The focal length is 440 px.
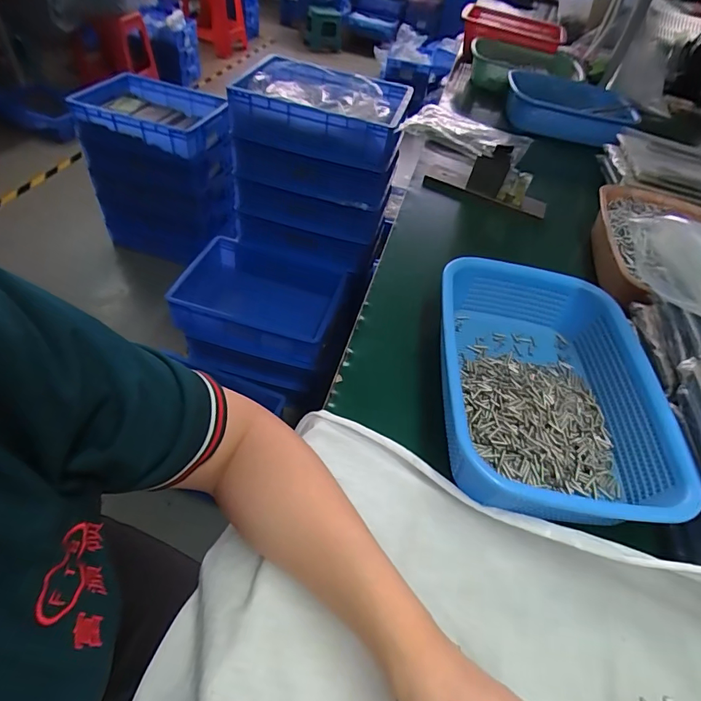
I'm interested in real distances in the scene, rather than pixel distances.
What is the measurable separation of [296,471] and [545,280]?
369 mm

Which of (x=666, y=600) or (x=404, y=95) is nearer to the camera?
(x=666, y=600)

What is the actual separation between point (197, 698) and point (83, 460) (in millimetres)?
166

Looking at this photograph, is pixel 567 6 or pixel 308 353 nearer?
pixel 308 353

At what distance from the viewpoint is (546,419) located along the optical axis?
0.422 metres

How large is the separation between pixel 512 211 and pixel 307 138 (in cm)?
55.8

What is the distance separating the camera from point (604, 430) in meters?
0.447

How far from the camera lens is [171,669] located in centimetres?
30.4

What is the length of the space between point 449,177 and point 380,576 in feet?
2.245

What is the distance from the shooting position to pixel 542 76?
103.8 cm

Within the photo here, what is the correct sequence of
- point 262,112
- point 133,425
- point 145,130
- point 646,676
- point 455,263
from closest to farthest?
point 133,425 → point 646,676 → point 455,263 → point 262,112 → point 145,130

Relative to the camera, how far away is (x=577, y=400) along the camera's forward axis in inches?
18.27

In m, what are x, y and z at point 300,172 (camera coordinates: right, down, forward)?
(-0.126, -0.453, 1.107)

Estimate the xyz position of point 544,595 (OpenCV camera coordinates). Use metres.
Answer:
(0.151, 0.191, 0.339)

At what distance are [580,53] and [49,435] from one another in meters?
1.685

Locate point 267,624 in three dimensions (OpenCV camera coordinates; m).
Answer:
(-0.057, 0.188, 0.298)

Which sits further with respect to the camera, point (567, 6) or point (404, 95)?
point (567, 6)

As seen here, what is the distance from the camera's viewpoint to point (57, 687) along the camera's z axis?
0.216 m

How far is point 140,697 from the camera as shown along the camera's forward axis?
0.294 metres

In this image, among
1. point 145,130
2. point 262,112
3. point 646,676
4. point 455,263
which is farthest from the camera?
point 145,130

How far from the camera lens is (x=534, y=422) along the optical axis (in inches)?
16.42

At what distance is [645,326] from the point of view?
0.487m

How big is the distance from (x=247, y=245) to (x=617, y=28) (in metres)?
1.212
